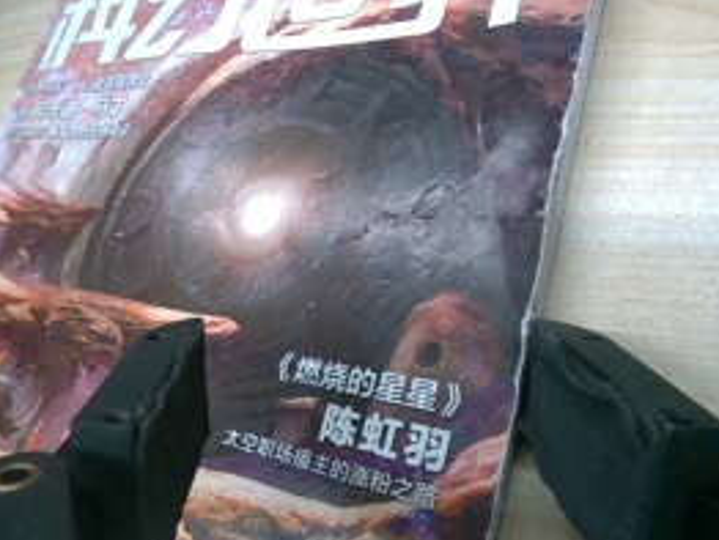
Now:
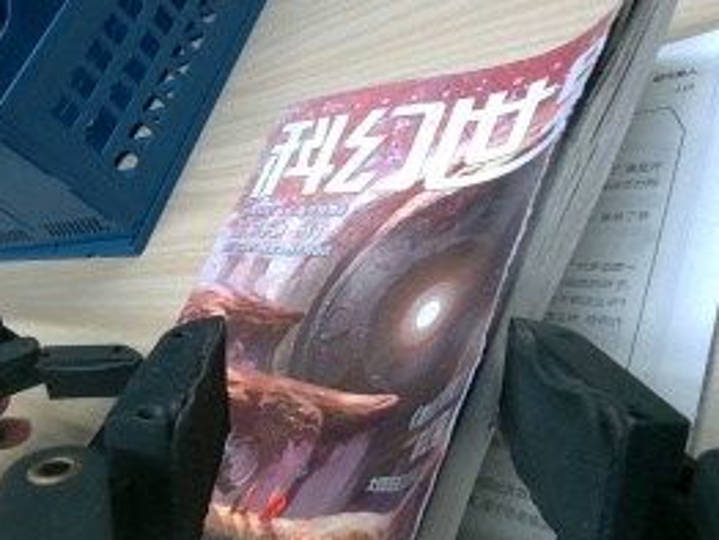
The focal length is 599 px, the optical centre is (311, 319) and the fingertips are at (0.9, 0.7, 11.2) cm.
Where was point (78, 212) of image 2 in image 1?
out of view
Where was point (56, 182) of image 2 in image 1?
out of view
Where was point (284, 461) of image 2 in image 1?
[76, 392]
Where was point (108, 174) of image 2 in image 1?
out of view
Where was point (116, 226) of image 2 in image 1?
out of view
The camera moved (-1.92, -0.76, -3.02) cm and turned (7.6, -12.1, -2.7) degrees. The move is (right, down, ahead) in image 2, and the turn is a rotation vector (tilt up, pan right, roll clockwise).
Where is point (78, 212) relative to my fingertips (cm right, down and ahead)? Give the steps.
Match in image 1: out of view, so can't triangulate
Depth ≈ 30.9 cm
Right of the camera = (x − centre x) × depth / focal length = (78 − 311) × 30.9 / 599 = -12.0 cm
Down from the camera = (y − centre y) × depth / focal length = (212 − 319) × 30.9 / 599 = -5.5 cm
From the fingertips = (right, down, depth) − fingertips = (-12.0, -5.5, 30.9) − (0.9, 0.7, 11.2) = (-12.9, -6.2, 19.7) cm
Between the fingers? no
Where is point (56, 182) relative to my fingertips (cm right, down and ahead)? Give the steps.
Match in image 1: out of view, so can't triangulate
Depth ≈ 28.6 cm
Right of the camera = (x − centre x) × depth / focal length = (56 − 311) × 28.6 / 599 = -12.2 cm
Down from the camera = (y − centre y) × depth / focal length = (182 − 319) × 28.6 / 599 = -6.5 cm
From the fingertips = (right, down, depth) − fingertips = (-12.2, -6.5, 28.6) − (0.9, 0.7, 11.2) = (-13.1, -7.2, 17.4) cm
Between the fingers? no
